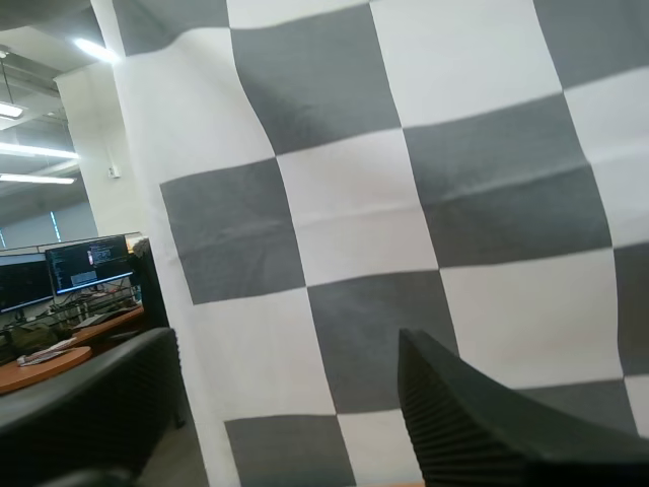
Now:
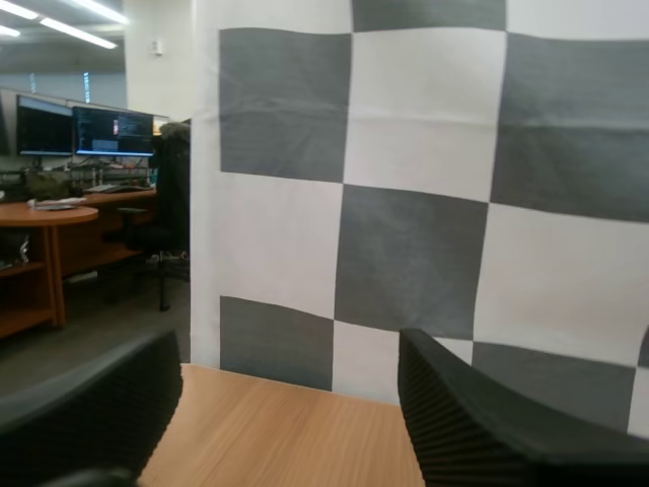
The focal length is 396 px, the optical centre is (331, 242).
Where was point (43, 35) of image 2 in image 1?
[3, 189]
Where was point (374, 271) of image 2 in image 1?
[359, 358]
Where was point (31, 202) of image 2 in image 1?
[21, 359]
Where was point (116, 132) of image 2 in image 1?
[92, 262]
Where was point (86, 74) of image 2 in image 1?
[52, 213]
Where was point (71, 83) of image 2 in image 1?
[39, 225]
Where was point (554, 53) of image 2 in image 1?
[447, 133]
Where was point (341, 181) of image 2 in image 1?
[304, 285]
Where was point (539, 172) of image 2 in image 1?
[471, 234]
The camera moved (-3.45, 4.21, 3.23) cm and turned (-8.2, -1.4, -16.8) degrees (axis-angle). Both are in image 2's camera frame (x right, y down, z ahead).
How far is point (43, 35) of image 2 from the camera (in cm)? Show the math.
In image 1: (3, 189)
Lens distortion: small
With the camera's turn undone = (3, 189) rotated by (8.2, 1.4, 16.8) degrees = (42, 37)
Disparity in y = 37 - 35 = 2 px, too small to triangulate
Depth by eye ≈ 462.1 cm
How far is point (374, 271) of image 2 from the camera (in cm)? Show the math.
In image 1: (359, 358)
Lens distortion: small
With the camera's turn undone = (359, 358) rotated by (8.2, 1.4, 16.8) degrees = (342, 304)
Disparity in y = 304 - 271 = 33 px
Pixels from centre = 304 - 242 = 62 px
Depth = (focal length · move down - pixels from centre · move ahead) / disparity = (396 · 4.21 - 62 · 3.23) / 33 = (1667.16 - 200.26) / 33 = 1466.9 / 33 = 44.5 cm
